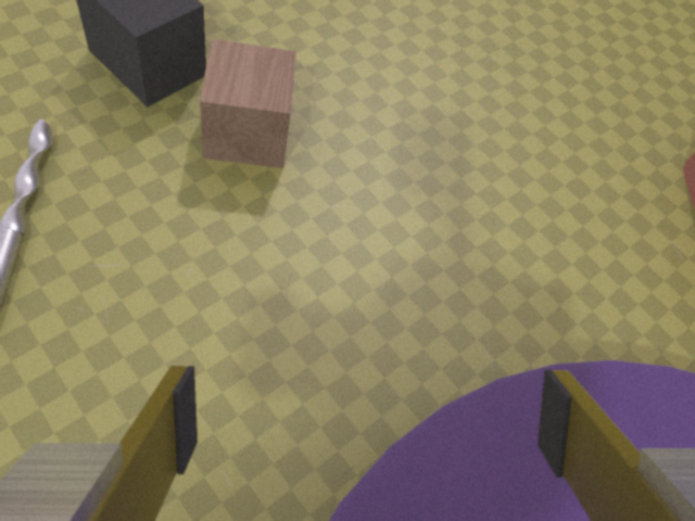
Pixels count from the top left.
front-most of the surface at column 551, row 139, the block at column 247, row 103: the block at column 247, row 103
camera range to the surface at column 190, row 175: 10.5 inches
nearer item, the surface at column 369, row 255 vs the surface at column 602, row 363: the surface at column 602, row 363
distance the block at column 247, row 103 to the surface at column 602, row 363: 6.6 inches
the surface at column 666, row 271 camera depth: 11.2 inches
